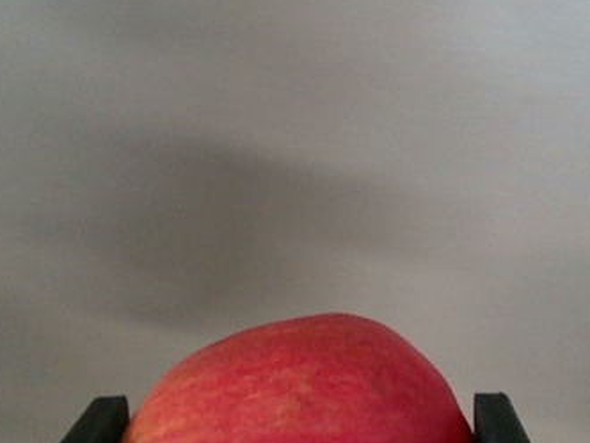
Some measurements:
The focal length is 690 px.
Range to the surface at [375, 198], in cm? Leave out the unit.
28.1
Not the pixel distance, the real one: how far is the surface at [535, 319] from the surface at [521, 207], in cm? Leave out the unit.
5.0
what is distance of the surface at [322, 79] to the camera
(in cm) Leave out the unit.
26.9
